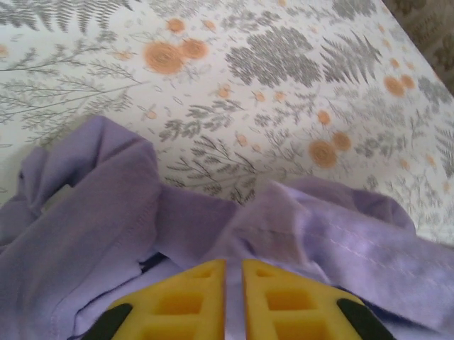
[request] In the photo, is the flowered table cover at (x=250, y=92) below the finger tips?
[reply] no
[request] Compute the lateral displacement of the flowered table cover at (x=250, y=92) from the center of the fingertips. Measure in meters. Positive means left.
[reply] -0.022
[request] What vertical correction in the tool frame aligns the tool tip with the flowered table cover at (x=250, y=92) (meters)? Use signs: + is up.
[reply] 0.010
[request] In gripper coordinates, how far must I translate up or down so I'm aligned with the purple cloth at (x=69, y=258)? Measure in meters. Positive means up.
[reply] -0.053
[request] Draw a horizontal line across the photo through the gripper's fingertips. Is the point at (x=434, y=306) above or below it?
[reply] below
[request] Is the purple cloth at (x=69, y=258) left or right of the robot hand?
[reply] left
